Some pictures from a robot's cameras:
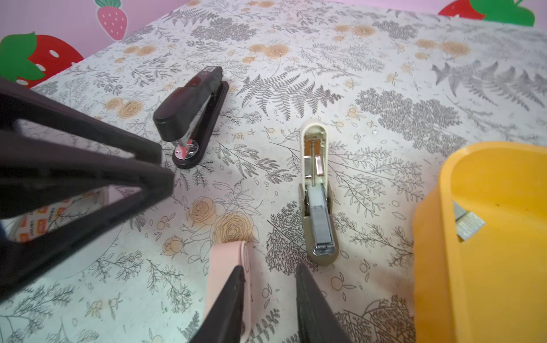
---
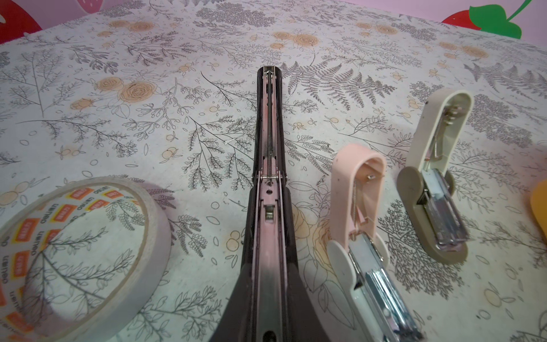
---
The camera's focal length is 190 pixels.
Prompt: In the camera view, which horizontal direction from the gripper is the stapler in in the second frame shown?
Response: right

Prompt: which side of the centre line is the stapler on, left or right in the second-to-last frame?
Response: left

